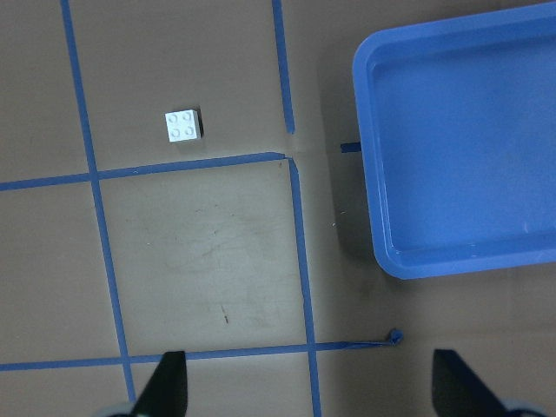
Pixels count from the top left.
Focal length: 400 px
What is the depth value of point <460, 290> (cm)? Estimated at 47.9 cm.
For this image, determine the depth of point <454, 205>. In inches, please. Around 18.2 in.
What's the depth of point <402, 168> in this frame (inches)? It's 18.1 in away.
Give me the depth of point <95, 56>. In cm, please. Somewhere near 46.9 cm.
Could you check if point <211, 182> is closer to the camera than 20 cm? No.
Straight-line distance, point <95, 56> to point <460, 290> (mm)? About 511 mm apart.
